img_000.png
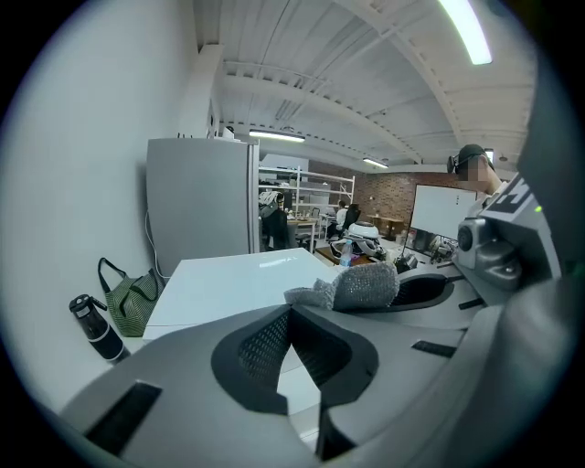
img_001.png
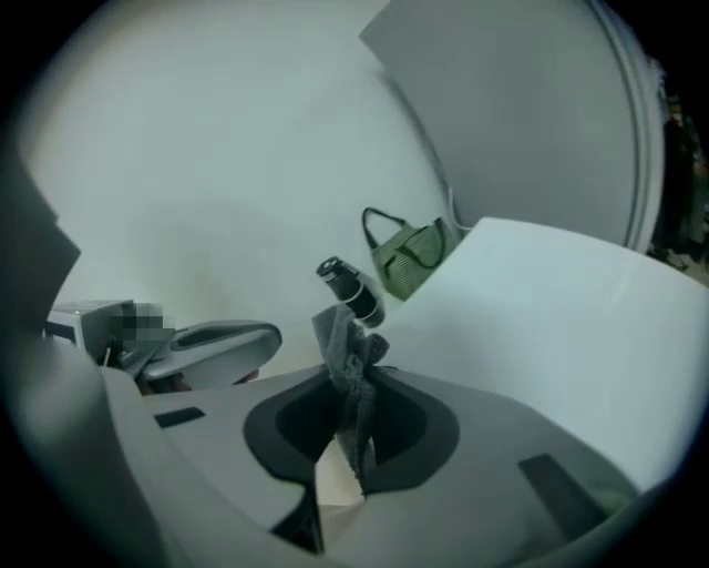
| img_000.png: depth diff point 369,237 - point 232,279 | 73cm |
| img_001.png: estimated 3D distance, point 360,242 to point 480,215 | 39cm |
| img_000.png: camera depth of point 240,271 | 42cm |
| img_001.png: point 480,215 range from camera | 43cm |
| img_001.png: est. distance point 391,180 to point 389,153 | 9cm |
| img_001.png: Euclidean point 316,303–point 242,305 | 22cm |
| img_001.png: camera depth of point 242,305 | 42cm |
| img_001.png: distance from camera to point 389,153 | 45cm |
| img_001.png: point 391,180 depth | 48cm |
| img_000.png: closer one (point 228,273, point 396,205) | Point 228,273 |
